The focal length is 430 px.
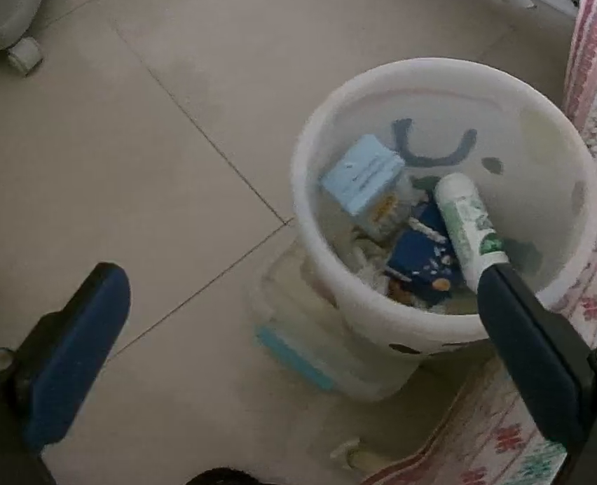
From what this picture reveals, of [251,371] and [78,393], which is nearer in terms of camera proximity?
[78,393]

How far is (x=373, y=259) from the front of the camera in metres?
0.346

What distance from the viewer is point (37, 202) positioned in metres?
0.528

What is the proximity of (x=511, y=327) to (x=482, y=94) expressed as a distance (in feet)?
0.744

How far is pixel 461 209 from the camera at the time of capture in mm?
325

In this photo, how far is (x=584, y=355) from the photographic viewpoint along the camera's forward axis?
72 mm

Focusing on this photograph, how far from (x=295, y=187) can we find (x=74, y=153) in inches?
18.23

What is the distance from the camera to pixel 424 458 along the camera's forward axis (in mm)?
287

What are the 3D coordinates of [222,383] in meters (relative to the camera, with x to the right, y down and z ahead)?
(-0.085, 0.164, 0.472)

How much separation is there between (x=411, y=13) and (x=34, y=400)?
0.789 m

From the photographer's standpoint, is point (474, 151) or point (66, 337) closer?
point (66, 337)

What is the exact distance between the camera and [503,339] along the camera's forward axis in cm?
9.6

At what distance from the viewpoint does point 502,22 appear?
684 mm

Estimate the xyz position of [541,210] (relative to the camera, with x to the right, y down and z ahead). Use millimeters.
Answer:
(171, -15, 272)

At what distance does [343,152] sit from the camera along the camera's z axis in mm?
290

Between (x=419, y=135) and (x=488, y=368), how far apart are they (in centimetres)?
18.4

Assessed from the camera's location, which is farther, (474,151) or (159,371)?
(159,371)

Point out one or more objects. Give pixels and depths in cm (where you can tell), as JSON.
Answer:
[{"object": "white bin", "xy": [577, 199], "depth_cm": 21.9}, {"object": "dark blue pack", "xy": [422, 262], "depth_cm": 32.9}, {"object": "green-and-white tube", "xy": [468, 224], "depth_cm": 31.8}, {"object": "clear plastic box", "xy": [307, 343]}, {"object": "light blue box", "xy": [366, 185], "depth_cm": 27.3}]
